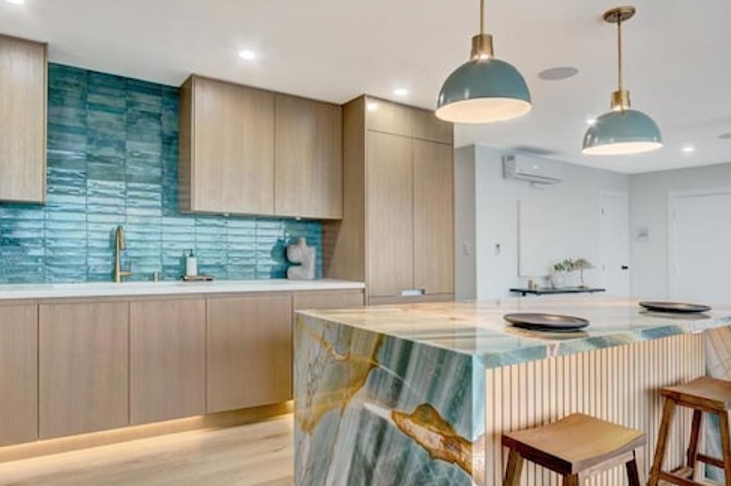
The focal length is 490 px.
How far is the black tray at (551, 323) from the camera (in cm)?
161.2
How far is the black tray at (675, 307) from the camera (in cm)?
208.3
